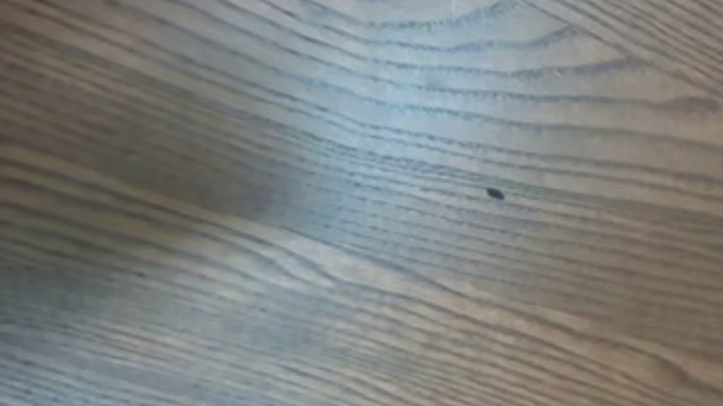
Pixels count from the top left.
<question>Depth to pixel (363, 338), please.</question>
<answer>About 0.299 metres</answer>
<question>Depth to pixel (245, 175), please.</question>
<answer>About 0.276 metres</answer>
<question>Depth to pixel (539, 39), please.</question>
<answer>About 0.291 metres</answer>
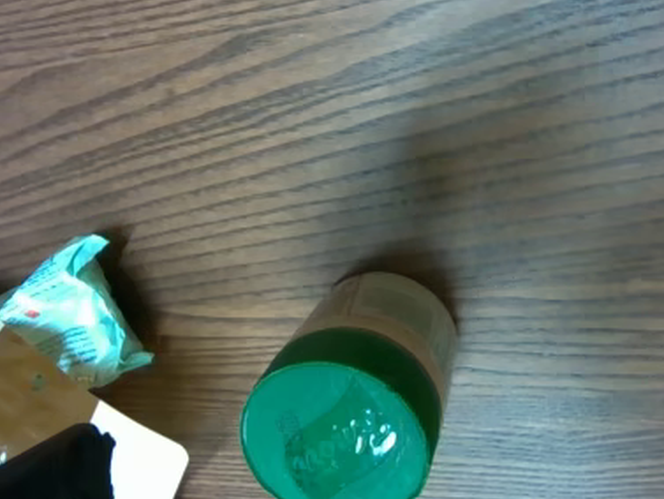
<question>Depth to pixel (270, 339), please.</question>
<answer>About 0.287 metres</answer>
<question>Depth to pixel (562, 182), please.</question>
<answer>About 0.221 metres</answer>
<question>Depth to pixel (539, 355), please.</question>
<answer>About 0.246 metres</answer>
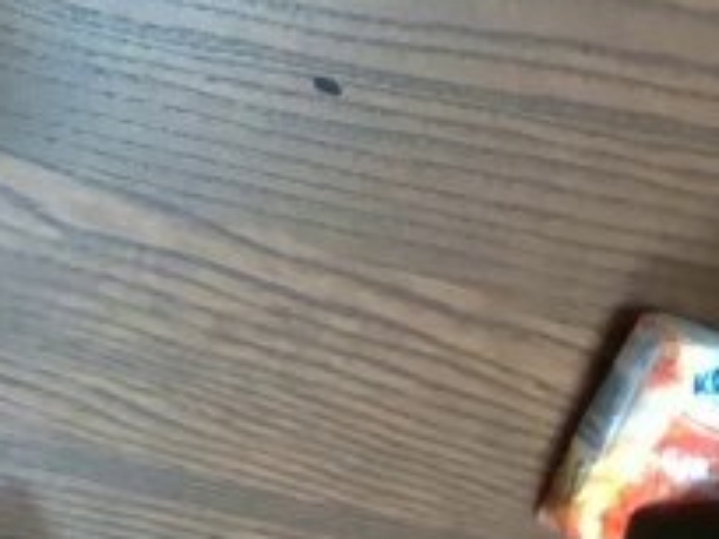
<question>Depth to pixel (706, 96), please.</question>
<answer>About 0.355 metres</answer>
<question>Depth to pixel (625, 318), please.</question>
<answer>About 0.369 metres</answer>
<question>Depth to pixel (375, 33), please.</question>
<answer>About 0.303 metres</answer>
